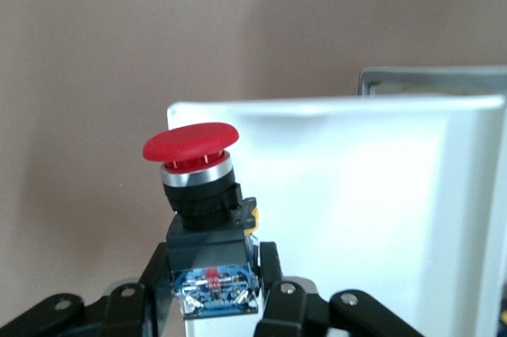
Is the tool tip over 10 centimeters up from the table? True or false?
true

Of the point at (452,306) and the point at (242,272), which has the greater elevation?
point at (242,272)

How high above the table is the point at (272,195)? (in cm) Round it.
16

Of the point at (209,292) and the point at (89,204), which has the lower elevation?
point at (89,204)

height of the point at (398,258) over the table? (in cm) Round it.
15

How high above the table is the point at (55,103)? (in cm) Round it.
0

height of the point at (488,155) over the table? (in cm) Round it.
16

